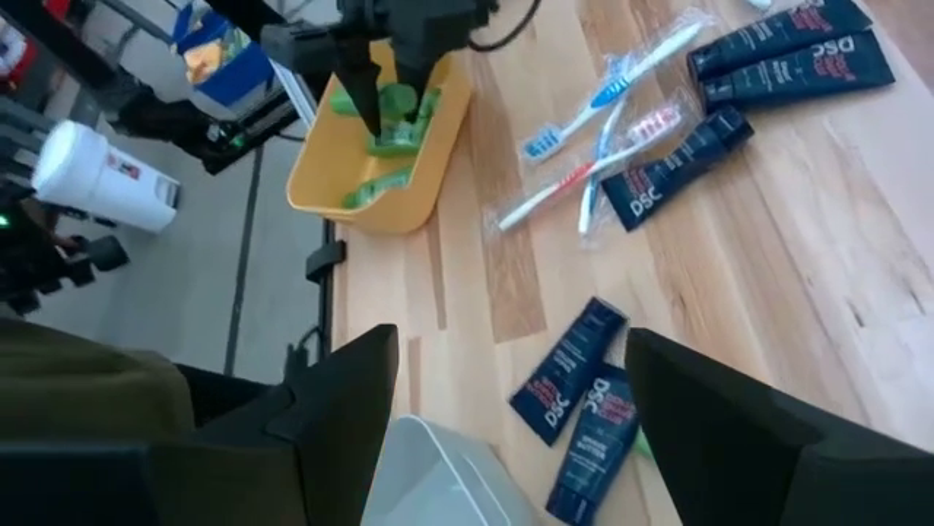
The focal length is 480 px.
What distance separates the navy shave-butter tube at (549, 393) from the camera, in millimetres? 327 millimetres or so.
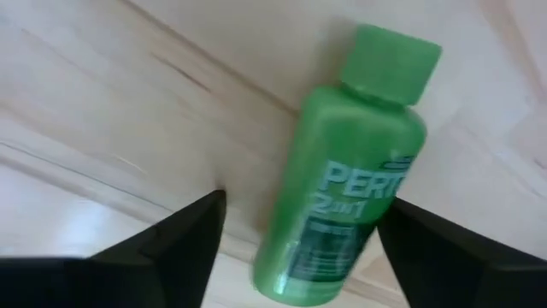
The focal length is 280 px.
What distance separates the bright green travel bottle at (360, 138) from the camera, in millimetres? 71 millimetres or so.
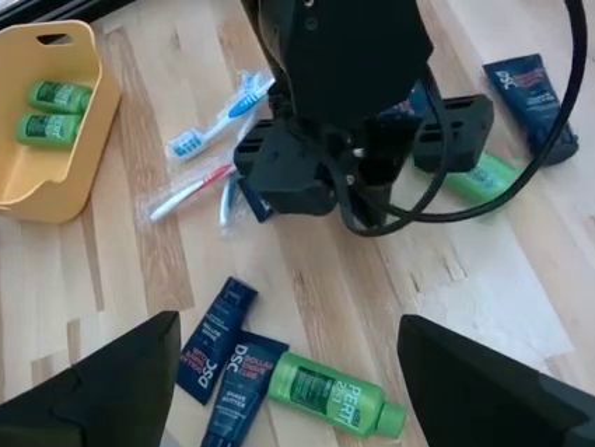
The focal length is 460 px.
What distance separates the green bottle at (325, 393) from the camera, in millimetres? 323 millimetres or so.
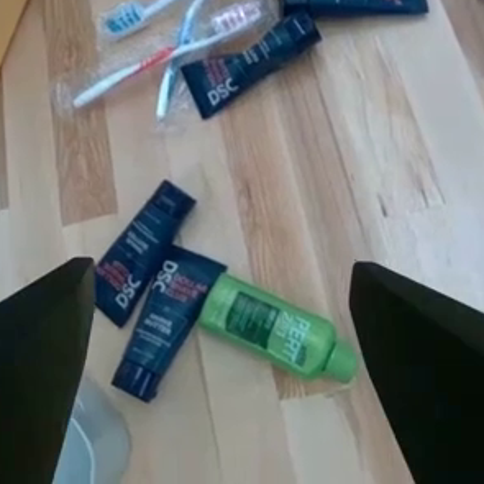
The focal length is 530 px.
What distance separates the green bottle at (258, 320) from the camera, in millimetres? 324 millimetres or so.
